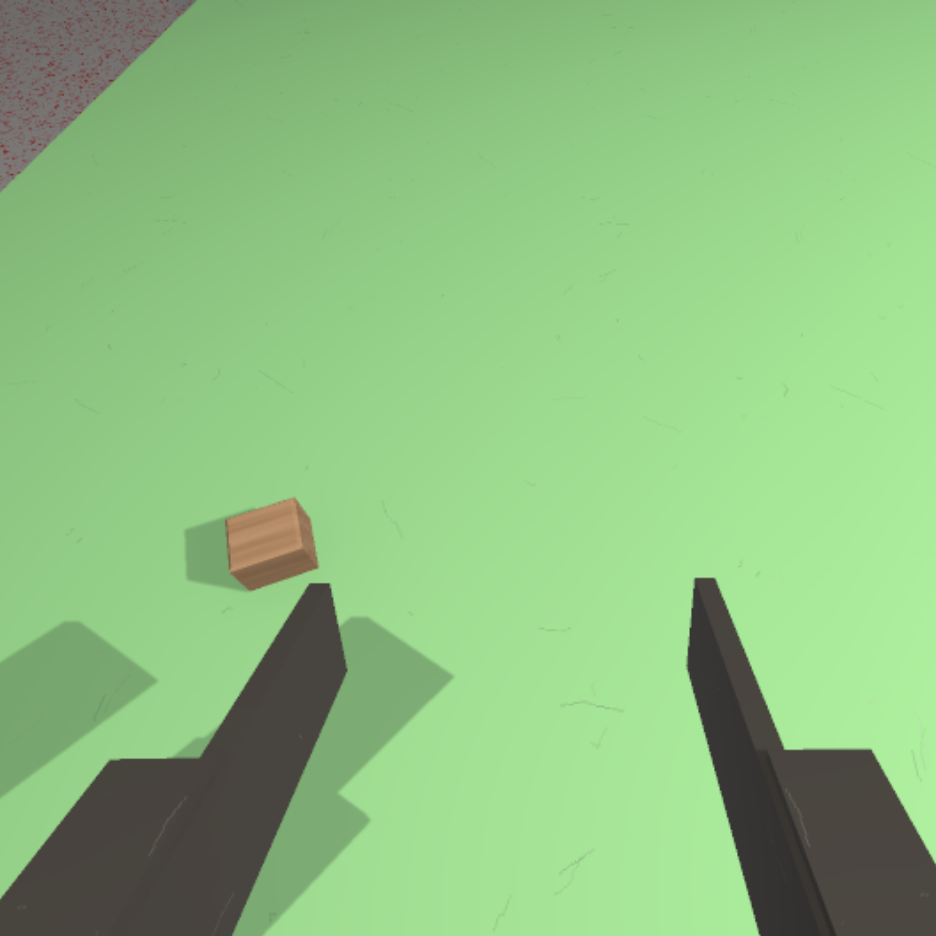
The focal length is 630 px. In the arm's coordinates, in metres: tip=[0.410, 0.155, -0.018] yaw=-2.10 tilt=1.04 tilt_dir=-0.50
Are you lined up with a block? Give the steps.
Block: at (270, 545)
Going straight down, the gripper lands at: (536, 701)
Error right in the image ≈ -0.082 m
Error up in the image ≈ 0.045 m
Image right, in the arm's axes = (cos(yaw), sin(yaw)) = (cos(-2.10), sin(-2.10)) = (-0.505, -0.863)
Image up, in the arm's axes = (-sin(yaw), cos(yaw)) = (0.863, -0.505)
Move = error right × image right + error up × image up = -0.082 × (-0.505, -0.863) + 0.045 × (0.863, -0.505) = (0.080, 0.048) m
New position = tip + move = (0.410, 0.155) + (0.080, 0.048) = (0.490, 0.203) m
Distance to move = √(0.080² + 0.048²) = 0.093 m
Lined up (within 0.02 m)? 0.093 ≥ 0.02, so no
